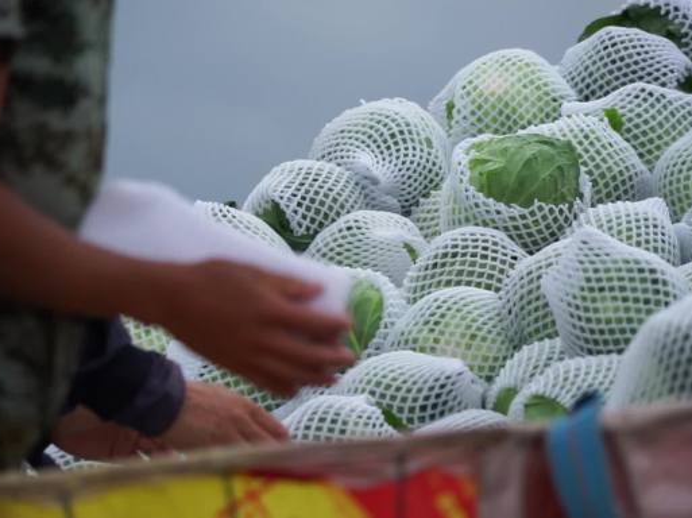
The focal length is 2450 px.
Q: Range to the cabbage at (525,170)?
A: The distance between the lens and the cabbage at (525,170) is 3.11 m.
